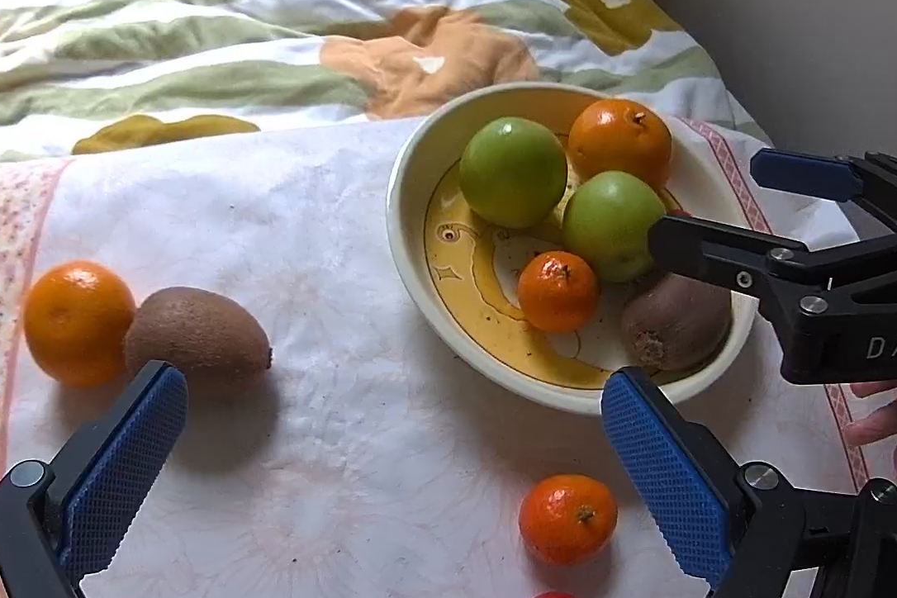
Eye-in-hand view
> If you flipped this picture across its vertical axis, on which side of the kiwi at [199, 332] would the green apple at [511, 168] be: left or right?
Left.
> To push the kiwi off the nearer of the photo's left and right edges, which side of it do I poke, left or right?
Right.
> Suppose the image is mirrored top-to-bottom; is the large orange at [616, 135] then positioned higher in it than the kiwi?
No.
